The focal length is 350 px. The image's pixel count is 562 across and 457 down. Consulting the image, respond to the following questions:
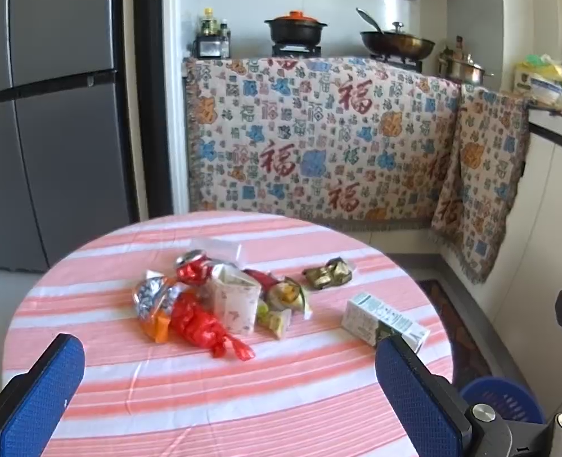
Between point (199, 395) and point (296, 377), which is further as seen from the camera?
point (296, 377)

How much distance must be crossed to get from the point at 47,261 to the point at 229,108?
3.173 ft

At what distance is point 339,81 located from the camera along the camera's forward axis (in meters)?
1.026

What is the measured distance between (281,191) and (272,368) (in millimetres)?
845

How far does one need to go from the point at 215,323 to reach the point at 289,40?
45.93 inches

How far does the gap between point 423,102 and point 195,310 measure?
3.420 feet

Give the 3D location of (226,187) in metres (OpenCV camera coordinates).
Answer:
(-0.185, -0.140, 1.169)

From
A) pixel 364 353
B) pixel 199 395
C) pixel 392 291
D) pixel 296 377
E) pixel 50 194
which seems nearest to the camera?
pixel 199 395

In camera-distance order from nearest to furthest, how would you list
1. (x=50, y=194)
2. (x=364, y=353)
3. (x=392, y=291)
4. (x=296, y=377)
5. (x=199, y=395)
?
1. (x=199, y=395)
2. (x=296, y=377)
3. (x=364, y=353)
4. (x=392, y=291)
5. (x=50, y=194)

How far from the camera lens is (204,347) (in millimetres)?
400

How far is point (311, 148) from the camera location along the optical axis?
1.125 meters

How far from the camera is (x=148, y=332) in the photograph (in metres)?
0.410

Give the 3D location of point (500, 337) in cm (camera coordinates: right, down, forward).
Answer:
(74.3, 34.5, 93.8)

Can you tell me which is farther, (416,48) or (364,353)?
(416,48)

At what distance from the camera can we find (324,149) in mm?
1131

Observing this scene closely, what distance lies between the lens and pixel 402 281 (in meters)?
0.590

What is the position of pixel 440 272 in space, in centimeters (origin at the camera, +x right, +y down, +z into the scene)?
(70.8, 18.6, 140.6)

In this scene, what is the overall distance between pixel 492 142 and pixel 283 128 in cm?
70.3

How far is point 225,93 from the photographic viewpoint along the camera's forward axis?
1017 millimetres

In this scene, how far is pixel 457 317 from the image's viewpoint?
46.92 inches

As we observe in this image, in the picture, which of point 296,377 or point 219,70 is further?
point 219,70

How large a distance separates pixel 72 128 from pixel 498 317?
1.551 m

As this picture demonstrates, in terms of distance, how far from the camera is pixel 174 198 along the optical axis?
3.643 ft
